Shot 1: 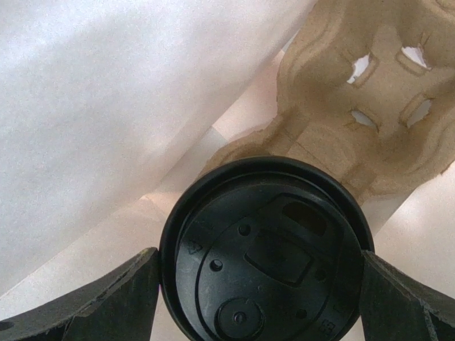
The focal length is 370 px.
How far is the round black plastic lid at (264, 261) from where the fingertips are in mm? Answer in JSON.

{"value_mm": 12}

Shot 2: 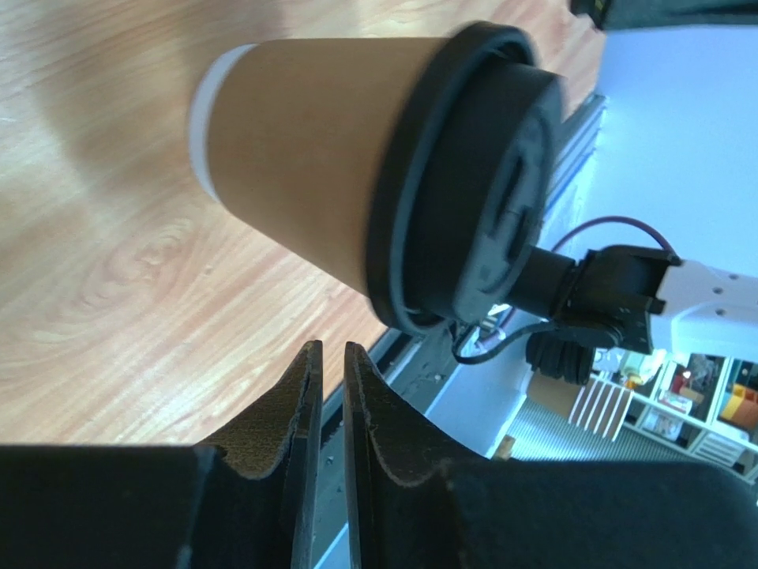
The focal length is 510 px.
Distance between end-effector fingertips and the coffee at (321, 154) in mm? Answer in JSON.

{"value_mm": 56}

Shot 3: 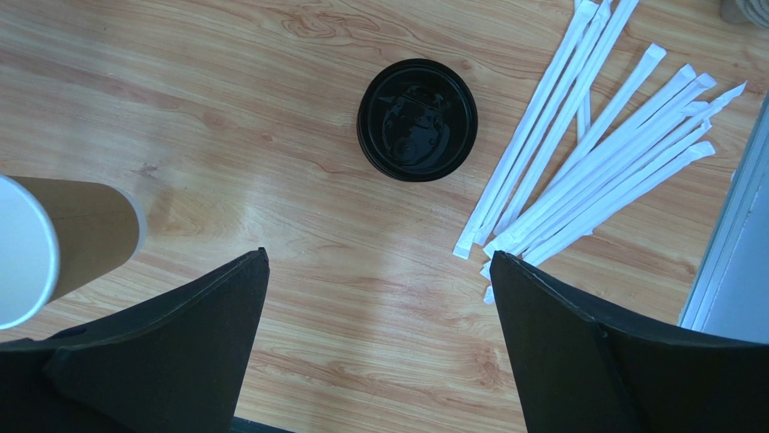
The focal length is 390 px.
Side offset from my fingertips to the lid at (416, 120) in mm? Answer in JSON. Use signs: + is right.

{"right_mm": 29}

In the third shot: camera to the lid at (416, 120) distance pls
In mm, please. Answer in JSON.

{"value_mm": 300}

